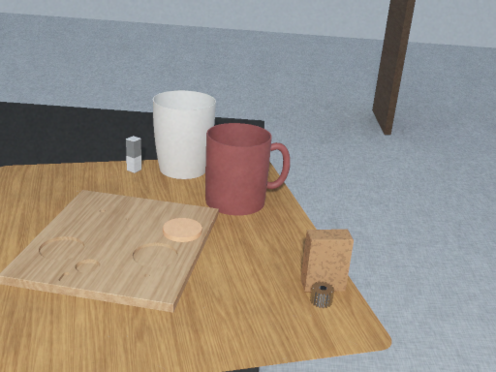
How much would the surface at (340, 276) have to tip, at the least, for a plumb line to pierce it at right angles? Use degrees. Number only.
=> 90
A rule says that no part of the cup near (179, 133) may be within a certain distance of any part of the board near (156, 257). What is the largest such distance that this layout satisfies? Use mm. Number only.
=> 91
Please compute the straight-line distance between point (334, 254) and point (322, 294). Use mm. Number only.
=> 45
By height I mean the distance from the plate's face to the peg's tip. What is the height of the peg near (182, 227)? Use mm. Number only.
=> 6
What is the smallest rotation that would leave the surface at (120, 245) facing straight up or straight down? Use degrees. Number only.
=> 0
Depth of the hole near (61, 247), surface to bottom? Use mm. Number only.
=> 5
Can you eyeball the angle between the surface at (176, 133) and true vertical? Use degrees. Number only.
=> 3
